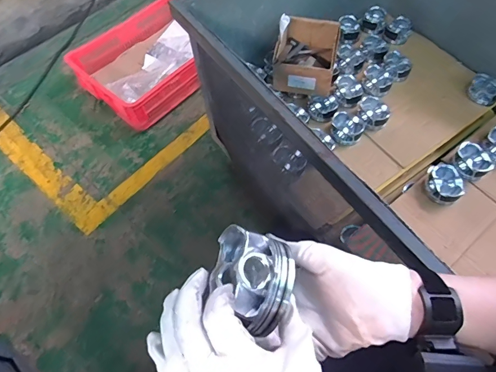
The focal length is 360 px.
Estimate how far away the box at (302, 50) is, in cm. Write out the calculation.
Opposite edges: (310, 18), (299, 94)
Physical span ≈ 21.3 cm
Span in pixels = √((310 - 299)² + (94 - 18)²) = 77 px
Depth = focal length × physical span / span in pixels = 360 × 21.3 / 77 = 99.6 cm
